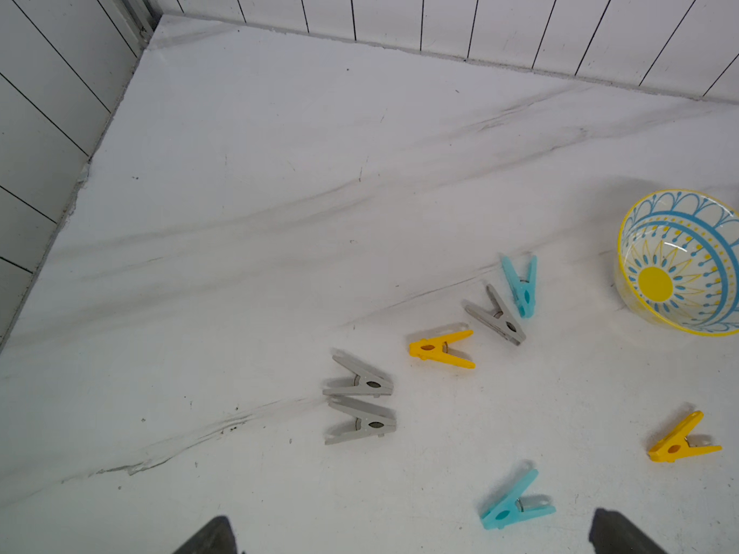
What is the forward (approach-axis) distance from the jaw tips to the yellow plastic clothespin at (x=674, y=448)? 0.155 metres
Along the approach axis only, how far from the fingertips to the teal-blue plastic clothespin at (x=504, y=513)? 0.118 metres
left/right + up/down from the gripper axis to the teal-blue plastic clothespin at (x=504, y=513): 0.075 metres right / 0.151 metres down
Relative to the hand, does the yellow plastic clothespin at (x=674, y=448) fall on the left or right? right
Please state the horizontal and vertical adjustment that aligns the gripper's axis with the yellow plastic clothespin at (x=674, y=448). 0.217 metres right / 0.128 metres down
